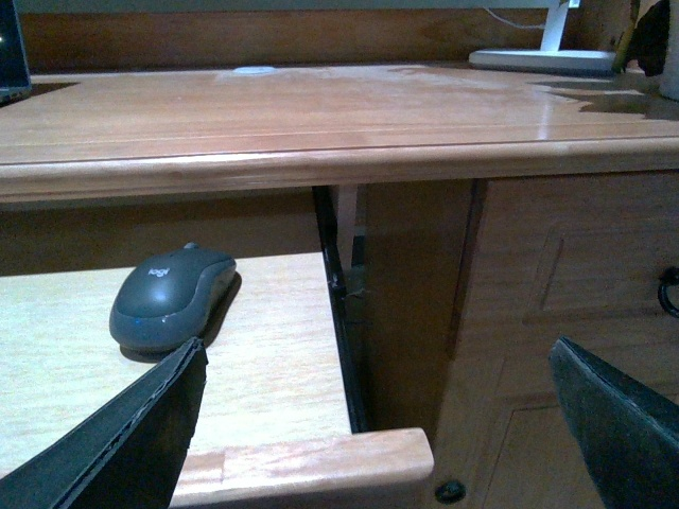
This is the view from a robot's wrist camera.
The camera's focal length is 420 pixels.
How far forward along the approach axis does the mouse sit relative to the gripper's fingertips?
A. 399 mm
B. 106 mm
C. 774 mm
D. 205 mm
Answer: B
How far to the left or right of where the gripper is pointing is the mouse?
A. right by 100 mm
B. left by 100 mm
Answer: B
